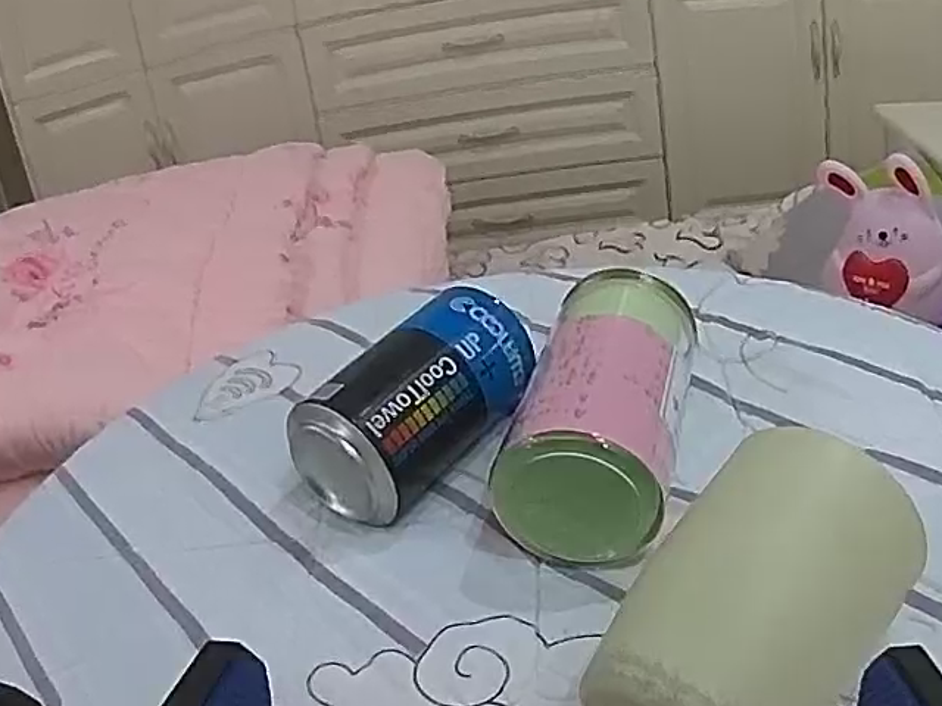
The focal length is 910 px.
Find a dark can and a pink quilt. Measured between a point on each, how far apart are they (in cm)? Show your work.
Dark can: at (448, 372), depth ≈ 39.1 cm
Pink quilt: at (64, 312), depth ≈ 104.6 cm
Offset in the image plane ≈ 60.4 cm
Depth offset = 104.6 - 39.1 = 65.5 cm
Distance = √(offset in the image plane² + depth offset²) = √(60.4² + 65.5²) = 89.1 cm
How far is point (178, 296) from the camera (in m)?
1.069
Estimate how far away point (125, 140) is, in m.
1.954
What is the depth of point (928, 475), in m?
0.363
